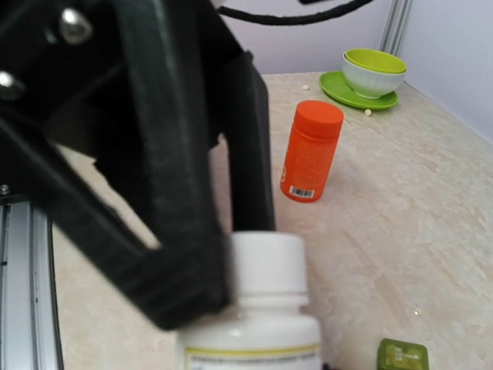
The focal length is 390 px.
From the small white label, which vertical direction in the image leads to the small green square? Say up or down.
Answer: down
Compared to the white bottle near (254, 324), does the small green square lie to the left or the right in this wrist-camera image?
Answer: right
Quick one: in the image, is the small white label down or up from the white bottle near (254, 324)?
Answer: up
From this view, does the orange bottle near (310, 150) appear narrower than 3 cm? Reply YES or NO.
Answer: NO
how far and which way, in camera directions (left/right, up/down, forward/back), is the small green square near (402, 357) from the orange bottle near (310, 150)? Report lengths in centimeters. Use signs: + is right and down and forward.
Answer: [5.4, 17.0, -12.6]
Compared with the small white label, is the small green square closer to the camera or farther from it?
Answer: closer
